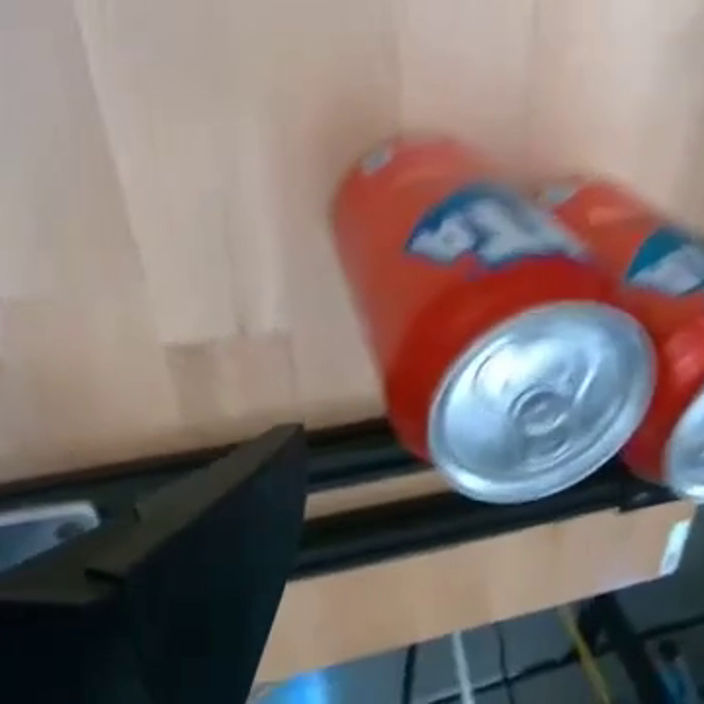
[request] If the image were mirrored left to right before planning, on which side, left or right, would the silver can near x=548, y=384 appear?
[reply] left
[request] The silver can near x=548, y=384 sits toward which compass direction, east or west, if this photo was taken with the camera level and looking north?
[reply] east
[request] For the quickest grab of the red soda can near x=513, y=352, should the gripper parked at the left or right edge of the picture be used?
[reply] right
